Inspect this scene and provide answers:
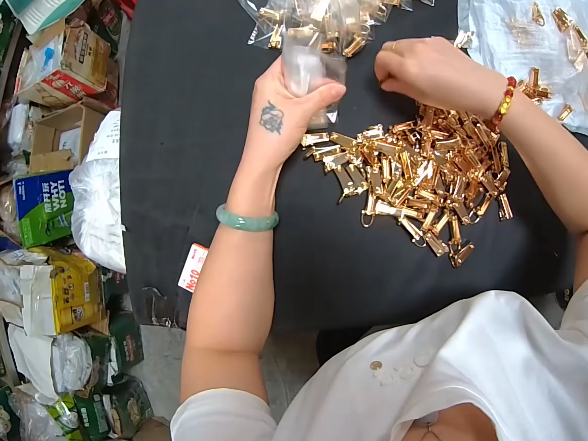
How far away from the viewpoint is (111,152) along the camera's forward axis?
0.39m

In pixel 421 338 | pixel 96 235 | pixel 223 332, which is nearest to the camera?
pixel 421 338

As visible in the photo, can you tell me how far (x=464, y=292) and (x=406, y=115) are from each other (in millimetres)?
220

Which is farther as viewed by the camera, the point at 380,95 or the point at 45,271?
the point at 45,271

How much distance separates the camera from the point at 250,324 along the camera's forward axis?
279 mm

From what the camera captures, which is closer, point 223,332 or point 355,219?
point 223,332

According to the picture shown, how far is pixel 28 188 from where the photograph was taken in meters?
0.68

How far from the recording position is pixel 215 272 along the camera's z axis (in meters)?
0.28

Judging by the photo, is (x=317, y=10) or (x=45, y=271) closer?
(x=317, y=10)

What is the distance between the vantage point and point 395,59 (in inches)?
9.91

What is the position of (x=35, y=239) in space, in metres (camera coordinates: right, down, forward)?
(-0.794, 0.065, 0.716)

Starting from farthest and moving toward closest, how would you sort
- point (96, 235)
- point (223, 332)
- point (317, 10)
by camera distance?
point (96, 235), point (317, 10), point (223, 332)

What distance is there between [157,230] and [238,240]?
0.413 ft

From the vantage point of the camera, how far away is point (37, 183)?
0.70 metres

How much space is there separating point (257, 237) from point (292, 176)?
3.27 inches

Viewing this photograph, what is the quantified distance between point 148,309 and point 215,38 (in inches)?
13.70

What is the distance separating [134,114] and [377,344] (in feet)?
1.23

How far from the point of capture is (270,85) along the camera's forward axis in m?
0.26

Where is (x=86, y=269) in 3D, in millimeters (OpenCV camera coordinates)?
(-663, 161, 829)

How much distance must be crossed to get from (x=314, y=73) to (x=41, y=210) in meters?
0.92

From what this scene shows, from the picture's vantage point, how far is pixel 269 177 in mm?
284

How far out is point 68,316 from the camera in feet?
2.33

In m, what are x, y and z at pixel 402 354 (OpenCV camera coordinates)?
(0.086, 0.106, 0.220)
